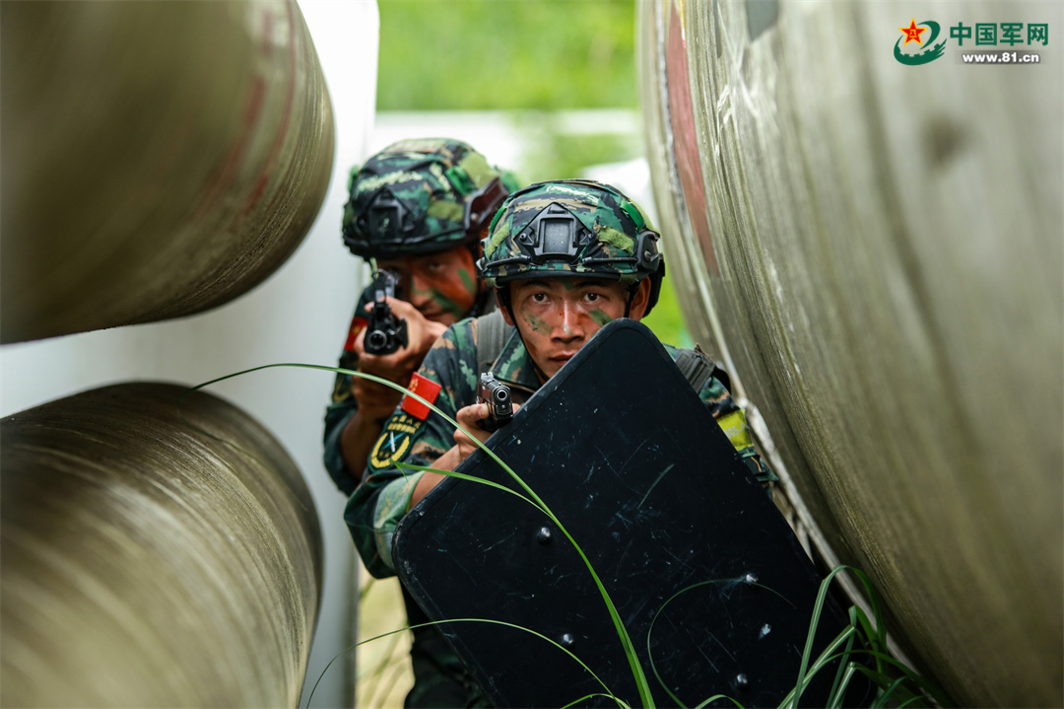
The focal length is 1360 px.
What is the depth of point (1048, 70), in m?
1.29
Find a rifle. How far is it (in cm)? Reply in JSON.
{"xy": [384, 318], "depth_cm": 207.7}
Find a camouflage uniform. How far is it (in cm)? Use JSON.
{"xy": [439, 433], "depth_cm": 189.8}
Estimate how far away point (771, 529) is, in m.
1.61
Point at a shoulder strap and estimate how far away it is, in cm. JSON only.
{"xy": [490, 339], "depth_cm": 198.9}
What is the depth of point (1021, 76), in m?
1.29
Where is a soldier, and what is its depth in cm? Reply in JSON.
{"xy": [527, 343], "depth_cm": 181.1}
